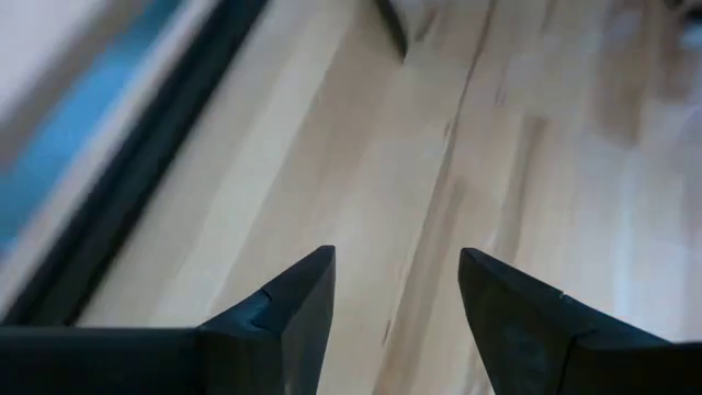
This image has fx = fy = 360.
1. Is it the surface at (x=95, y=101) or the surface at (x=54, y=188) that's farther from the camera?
surface at (x=95, y=101)
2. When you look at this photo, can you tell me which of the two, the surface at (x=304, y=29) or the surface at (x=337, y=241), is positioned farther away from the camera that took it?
surface at (x=304, y=29)
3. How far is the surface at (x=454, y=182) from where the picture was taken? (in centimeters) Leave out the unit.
21.1
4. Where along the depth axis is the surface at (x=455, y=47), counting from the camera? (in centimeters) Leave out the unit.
24.2
